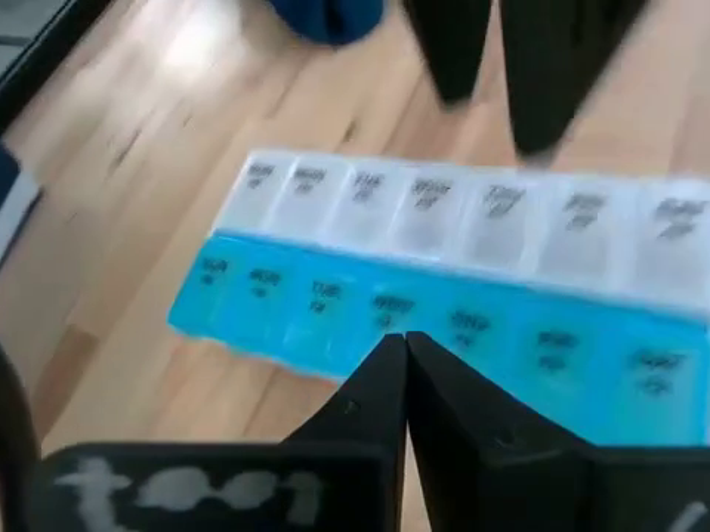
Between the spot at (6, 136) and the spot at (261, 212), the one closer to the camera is the spot at (261, 212).
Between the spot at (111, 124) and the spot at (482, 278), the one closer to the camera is the spot at (482, 278).
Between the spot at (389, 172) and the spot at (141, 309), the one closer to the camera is the spot at (389, 172).
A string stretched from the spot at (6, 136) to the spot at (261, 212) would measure 315mm.
